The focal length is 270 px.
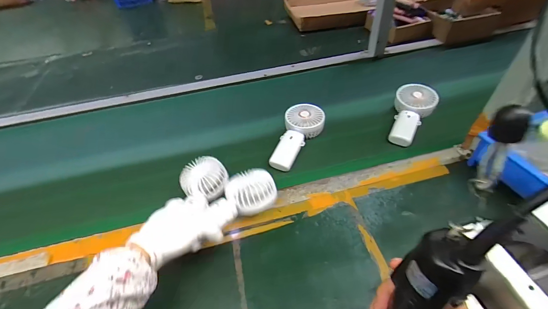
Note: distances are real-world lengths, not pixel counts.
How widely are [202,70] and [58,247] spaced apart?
2.406 feet

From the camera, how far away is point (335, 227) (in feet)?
1.53

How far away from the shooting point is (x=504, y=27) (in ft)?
2.57

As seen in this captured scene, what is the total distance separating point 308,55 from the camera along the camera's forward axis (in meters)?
0.85

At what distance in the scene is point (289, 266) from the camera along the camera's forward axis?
0.43 meters

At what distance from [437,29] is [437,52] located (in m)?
0.18

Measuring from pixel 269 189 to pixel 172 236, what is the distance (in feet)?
0.56

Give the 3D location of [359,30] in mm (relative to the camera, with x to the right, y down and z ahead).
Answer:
(296, -429, 945)

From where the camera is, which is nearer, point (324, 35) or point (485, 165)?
point (485, 165)

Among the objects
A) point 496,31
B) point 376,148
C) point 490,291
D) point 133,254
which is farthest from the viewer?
point 496,31

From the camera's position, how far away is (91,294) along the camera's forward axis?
0.29 meters

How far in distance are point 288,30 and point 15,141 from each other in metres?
0.89

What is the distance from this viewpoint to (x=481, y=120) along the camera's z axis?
52.2cm

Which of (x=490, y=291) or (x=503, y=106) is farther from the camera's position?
(x=503, y=106)

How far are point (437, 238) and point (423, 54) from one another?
74.3 centimetres

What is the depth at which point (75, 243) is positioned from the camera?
477 millimetres

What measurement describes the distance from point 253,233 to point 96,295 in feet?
0.77

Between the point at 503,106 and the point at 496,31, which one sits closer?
the point at 503,106

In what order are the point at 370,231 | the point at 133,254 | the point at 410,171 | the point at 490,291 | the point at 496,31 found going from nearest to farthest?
the point at 490,291 → the point at 133,254 → the point at 370,231 → the point at 410,171 → the point at 496,31

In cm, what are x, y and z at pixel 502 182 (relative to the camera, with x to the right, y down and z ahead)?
(36.5, 4.5, 43.4)

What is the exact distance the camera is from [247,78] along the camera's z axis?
0.80 metres

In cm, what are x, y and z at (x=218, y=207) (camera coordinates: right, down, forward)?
(-9.0, 8.6, 44.4)

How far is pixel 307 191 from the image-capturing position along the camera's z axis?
1.717 feet
